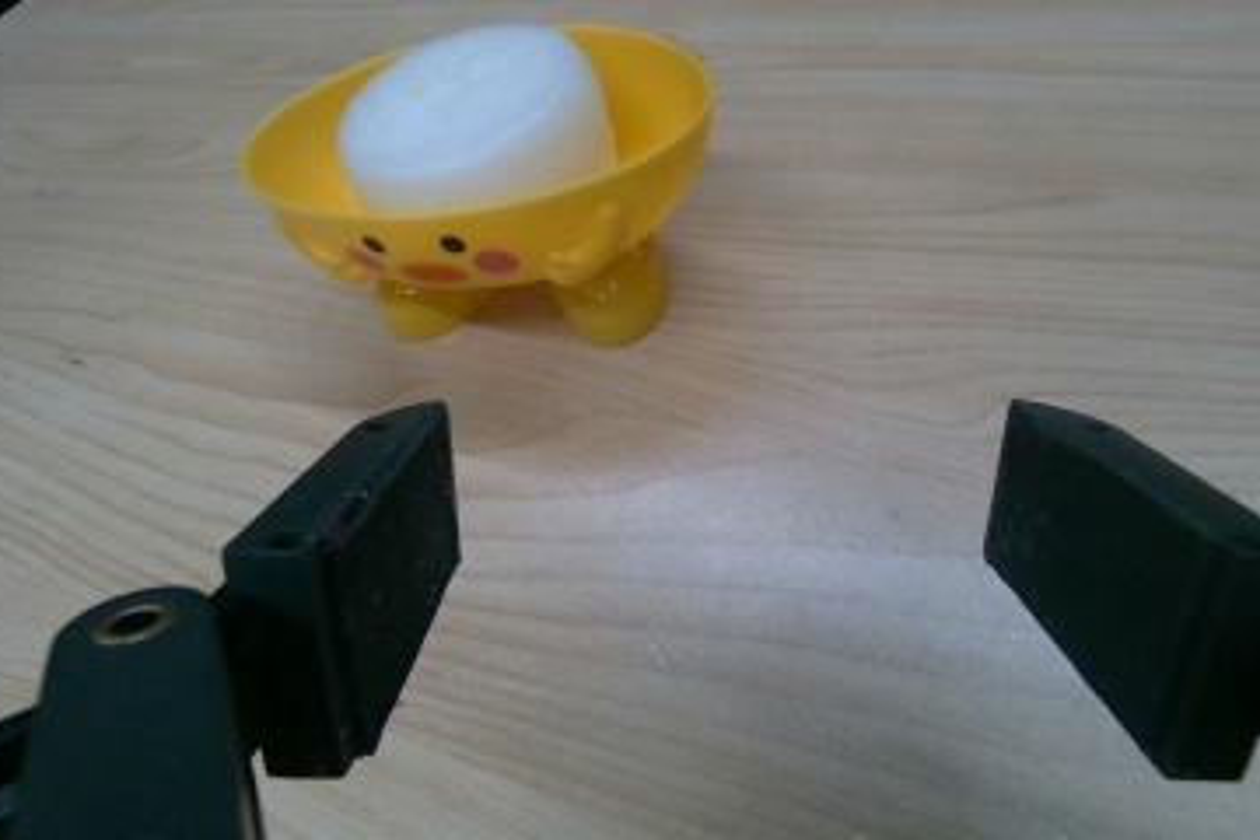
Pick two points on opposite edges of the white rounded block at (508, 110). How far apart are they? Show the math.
Actual span ≈ 6.3 cm
Endpoints: (342, 152), (600, 88)
Span in the image = √((600 - 342)² + (152 - 88)²) = 266 px
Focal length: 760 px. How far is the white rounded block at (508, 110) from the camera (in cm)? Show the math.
Distance from the camera = focal length × actual span / span in the image = 760 × 6.3 / 266 = 18.0 cm
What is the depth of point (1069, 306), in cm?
18.3
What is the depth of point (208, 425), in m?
0.225
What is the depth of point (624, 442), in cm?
18.8
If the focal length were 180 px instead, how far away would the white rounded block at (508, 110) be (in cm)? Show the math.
Distance from the camera = focal length × actual span / span in the image = 180 × 6.3 / 266 = 4.3 cm
